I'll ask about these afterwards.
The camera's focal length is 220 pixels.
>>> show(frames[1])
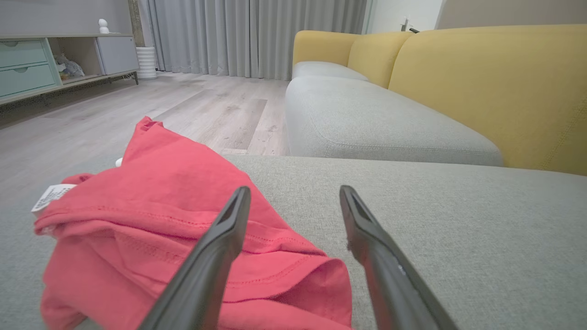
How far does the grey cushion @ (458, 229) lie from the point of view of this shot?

0.7 ft.

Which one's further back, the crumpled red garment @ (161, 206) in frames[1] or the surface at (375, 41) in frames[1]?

The surface at (375, 41) in frames[1].

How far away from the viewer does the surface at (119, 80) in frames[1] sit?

8.2 ft.

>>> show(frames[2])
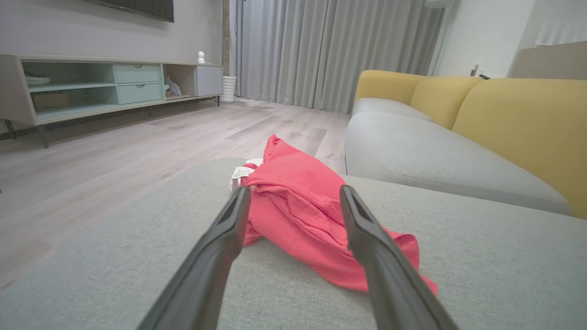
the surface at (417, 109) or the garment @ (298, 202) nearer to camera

The garment @ (298, 202).

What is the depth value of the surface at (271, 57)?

11.6 ft.

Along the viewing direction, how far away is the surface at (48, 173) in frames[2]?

3.4 ft.

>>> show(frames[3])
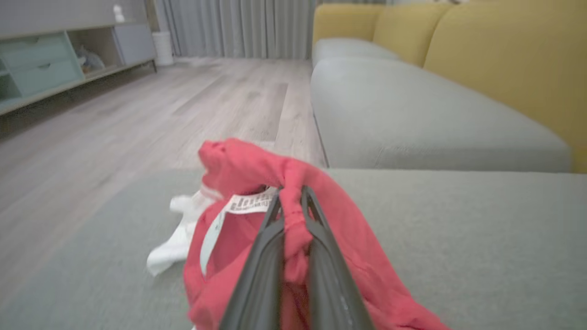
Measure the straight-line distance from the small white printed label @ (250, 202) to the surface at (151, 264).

0.5 ft.

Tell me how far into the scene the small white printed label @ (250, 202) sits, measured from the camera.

0.4 ft.

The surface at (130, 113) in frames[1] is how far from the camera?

5.2 ft.

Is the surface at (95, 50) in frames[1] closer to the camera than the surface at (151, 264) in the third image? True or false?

False.

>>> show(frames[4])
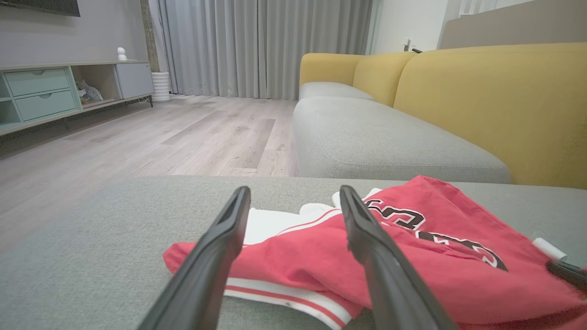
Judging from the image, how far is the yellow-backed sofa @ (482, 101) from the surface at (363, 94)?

3.8 ft.

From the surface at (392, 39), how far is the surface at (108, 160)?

9.0 ft.

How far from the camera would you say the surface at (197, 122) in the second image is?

6.8 ft.

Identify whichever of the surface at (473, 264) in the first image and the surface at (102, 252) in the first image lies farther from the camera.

The surface at (473, 264) in the first image.

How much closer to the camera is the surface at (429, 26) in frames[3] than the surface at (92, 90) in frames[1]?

2.5 ft.

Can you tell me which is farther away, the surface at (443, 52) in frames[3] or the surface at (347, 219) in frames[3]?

The surface at (443, 52) in frames[3].

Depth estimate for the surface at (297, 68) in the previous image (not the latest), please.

9.0 ft.

